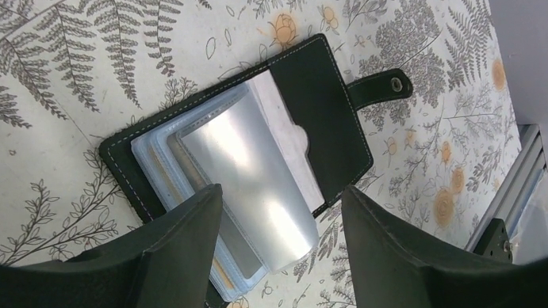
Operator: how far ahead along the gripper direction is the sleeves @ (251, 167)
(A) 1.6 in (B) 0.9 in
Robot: B
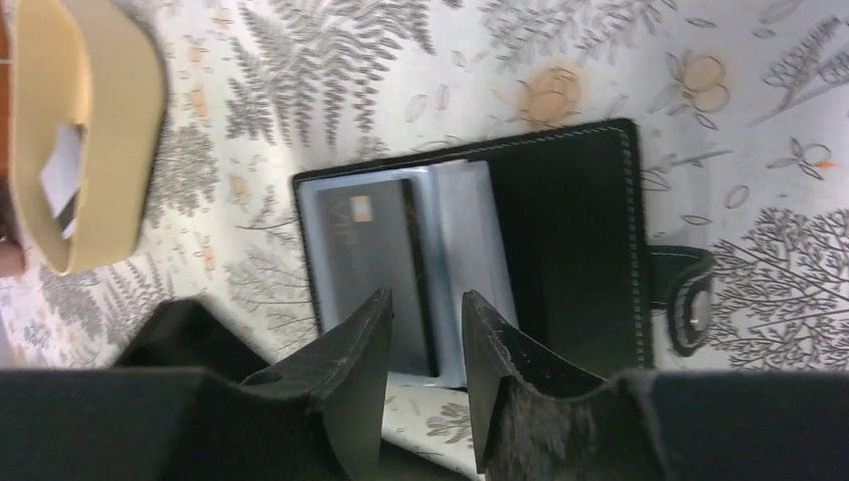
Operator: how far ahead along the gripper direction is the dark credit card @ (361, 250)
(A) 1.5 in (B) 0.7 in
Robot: A
